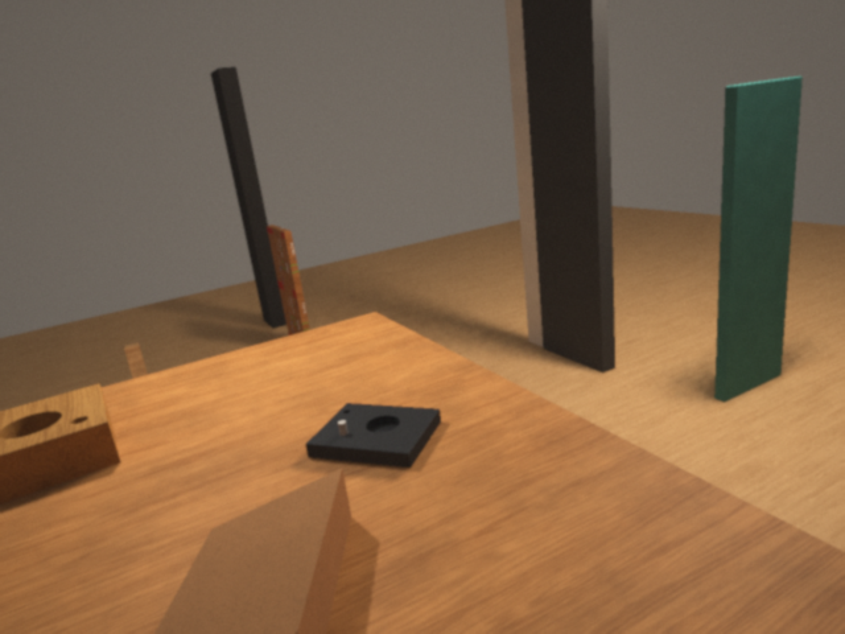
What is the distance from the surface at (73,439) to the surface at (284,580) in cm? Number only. 31.9
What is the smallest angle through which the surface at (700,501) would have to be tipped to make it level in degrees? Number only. 0
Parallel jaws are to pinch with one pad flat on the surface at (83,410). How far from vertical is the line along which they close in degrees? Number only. 1
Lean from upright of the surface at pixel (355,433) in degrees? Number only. 90
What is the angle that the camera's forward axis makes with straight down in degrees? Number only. 72
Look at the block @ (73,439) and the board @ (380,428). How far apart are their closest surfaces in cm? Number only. 18.9
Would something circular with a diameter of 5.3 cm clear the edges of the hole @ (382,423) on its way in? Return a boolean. false
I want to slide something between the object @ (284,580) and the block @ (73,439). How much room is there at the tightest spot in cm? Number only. 17.5
